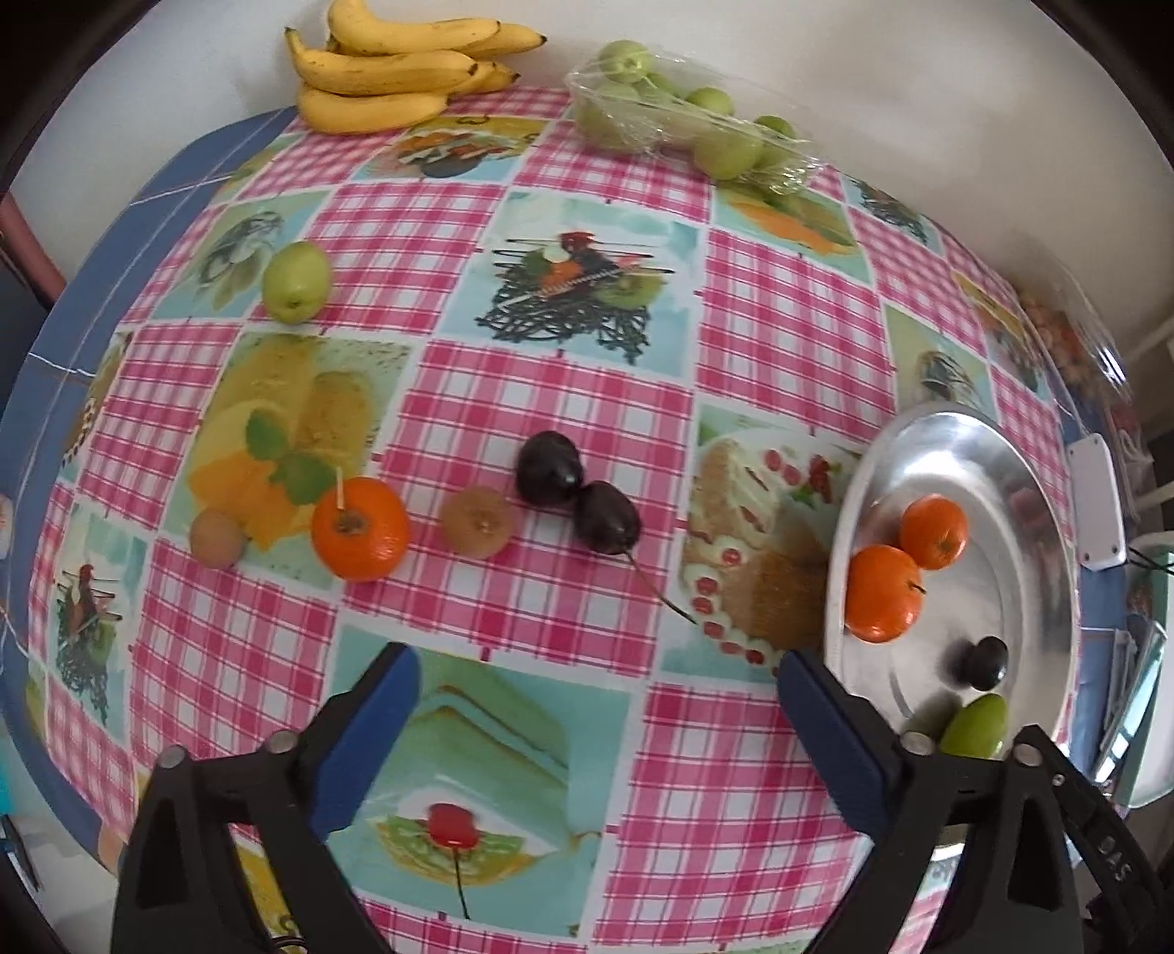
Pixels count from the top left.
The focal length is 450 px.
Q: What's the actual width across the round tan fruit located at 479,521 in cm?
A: 2.7 cm
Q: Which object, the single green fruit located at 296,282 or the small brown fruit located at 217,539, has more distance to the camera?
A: The single green fruit
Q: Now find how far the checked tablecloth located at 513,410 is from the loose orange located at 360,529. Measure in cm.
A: 8.1 cm
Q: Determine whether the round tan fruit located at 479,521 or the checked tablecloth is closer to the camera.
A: The round tan fruit
